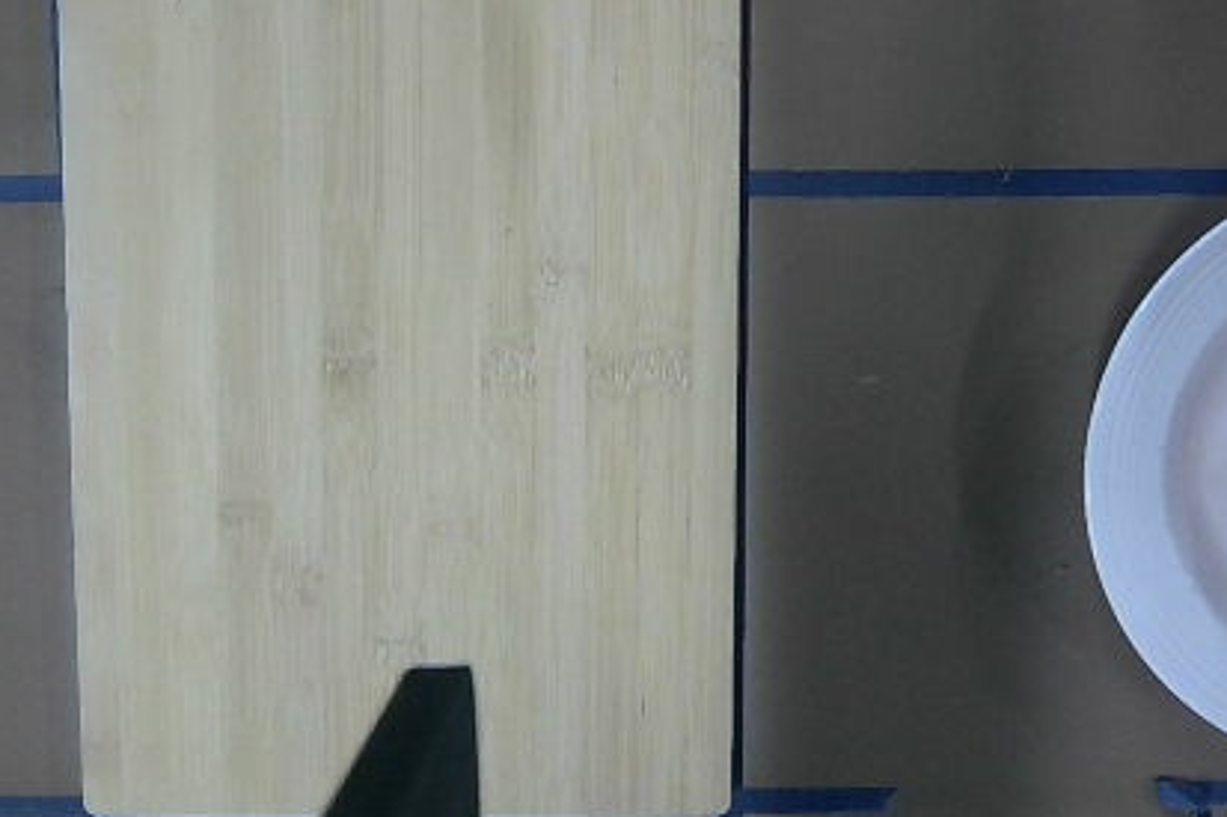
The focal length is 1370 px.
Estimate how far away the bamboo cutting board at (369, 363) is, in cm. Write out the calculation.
Actual span ≈ 24.7 cm
Opposite edges: (69, 363), (735, 363)
Span in pixels = 735 - 69 = 666 px
Distance = focal length × actual span / span in pixels = 1370 × 24.7 / 666 = 50.8 cm
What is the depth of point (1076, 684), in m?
0.54
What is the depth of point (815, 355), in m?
0.53
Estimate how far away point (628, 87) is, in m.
0.50
